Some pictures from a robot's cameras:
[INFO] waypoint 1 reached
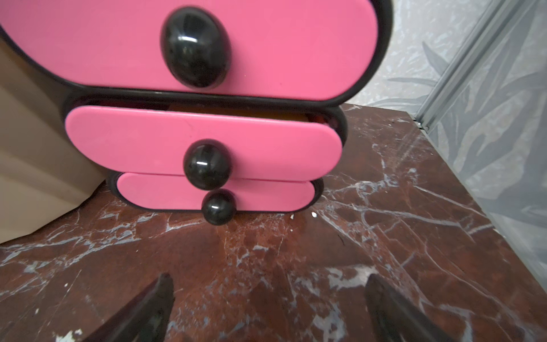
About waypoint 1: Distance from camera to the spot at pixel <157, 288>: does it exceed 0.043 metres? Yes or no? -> Yes
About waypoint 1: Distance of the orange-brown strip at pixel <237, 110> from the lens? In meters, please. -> 0.117
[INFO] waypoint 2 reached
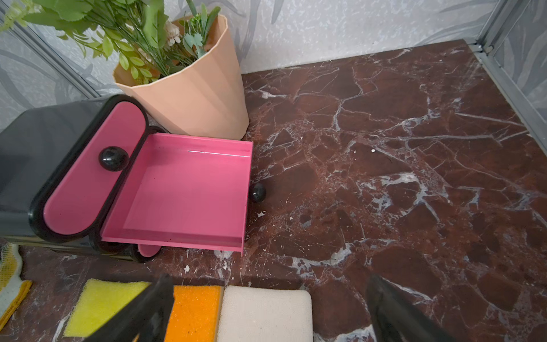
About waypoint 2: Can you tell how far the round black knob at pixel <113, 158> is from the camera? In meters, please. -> 0.235
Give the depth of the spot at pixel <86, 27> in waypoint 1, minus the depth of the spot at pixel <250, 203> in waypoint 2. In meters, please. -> -0.251
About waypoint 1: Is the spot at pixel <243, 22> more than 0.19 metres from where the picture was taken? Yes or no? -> No
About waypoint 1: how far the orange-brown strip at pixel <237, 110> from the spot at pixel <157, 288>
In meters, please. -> 0.093
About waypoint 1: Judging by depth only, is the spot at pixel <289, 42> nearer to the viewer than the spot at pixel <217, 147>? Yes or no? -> Yes
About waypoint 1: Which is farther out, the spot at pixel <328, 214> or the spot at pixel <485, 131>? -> spot at pixel <485, 131>
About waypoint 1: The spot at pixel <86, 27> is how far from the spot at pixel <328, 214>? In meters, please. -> 0.229
